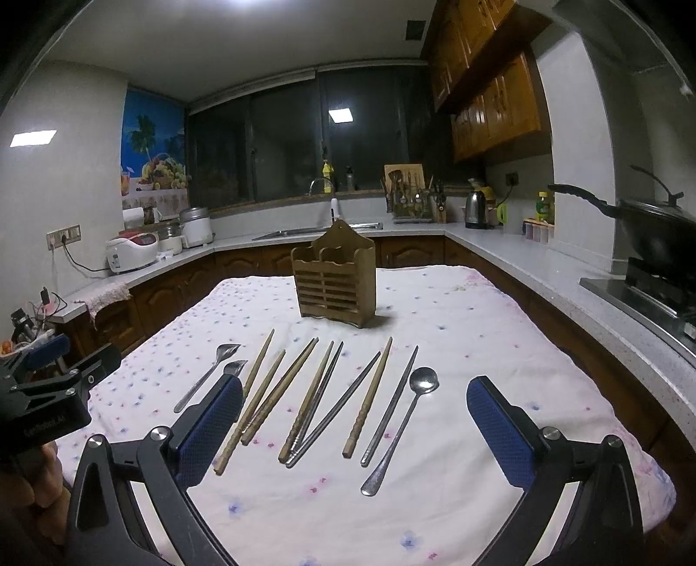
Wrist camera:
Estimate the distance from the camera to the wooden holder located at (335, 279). Approximately 47.7 centimetres
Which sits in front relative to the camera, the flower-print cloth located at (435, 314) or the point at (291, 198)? The flower-print cloth located at (435, 314)
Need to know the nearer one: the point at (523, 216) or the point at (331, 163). The point at (523, 216)
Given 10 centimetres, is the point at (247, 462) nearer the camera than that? No
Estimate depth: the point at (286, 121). Approximately 191.0 centimetres
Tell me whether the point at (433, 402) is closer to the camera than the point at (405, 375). Yes
